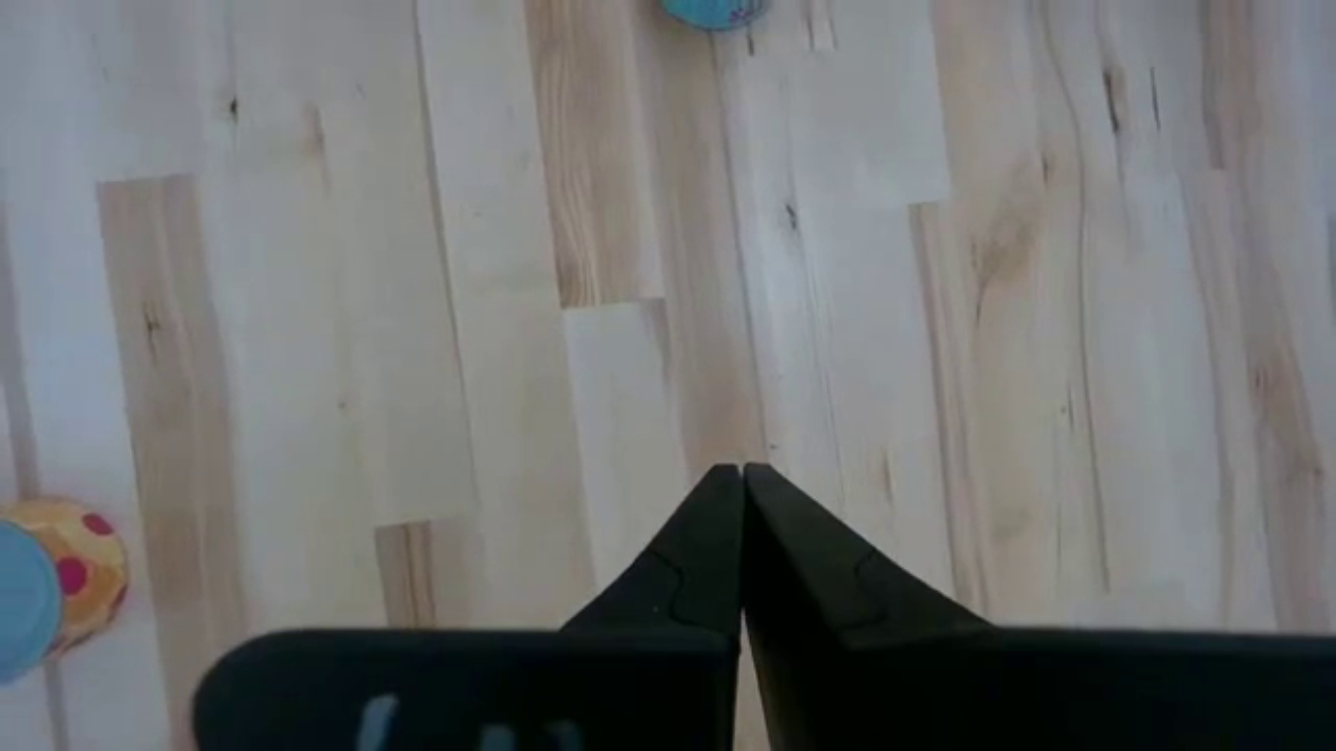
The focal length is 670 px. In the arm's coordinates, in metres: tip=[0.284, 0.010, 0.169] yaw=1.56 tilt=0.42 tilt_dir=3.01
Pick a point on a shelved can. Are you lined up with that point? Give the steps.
Shelved can: pixel (63, 551)
Going straight down, the gripper lands at: (676, 447)
Error right in the picture: about -0.235 m
Error up in the picture: about -0.040 m
Picture right, in the arm's axes = (cos(yaw), sin(yaw)) = (cos(1.56), sin(1.56)) = (0.011, 1.000)
Picture up, in the arm's axes = (-sin(yaw), cos(yaw)) = (-1.000, 0.011)
Move = error right * picture right + error up * picture up = -0.235 * (0.011, 1.000) + (-0.040) * (-1.000, 0.011) = (0.037, -0.235) m
New position = tip + move = (0.284, 0.010) + (0.037, -0.235) = (0.321, -0.225) m
Distance to move = sqrt(0.037^2 + (-0.235)^2) = 0.238 m
Lined up (within 0.02 m)? 0.238 >= 0.02, so no
